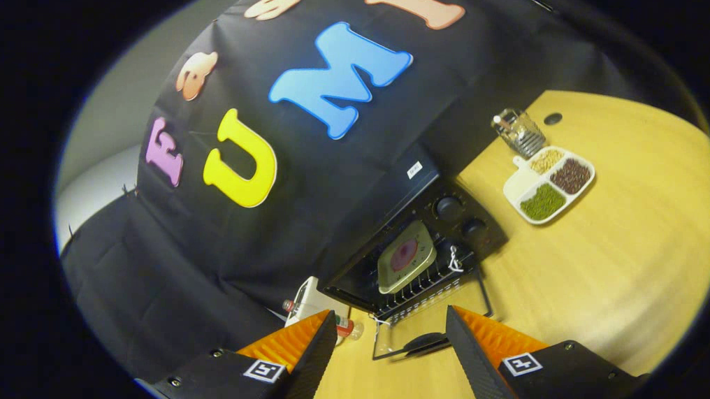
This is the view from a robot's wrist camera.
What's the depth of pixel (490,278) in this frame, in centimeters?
29.4 centimeters

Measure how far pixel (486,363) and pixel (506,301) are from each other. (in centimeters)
25.5 centimeters

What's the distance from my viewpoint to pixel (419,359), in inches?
11.0 inches

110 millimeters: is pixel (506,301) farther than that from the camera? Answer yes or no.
Yes

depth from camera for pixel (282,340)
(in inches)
3.6 inches

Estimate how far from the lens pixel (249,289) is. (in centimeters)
91.4 centimeters

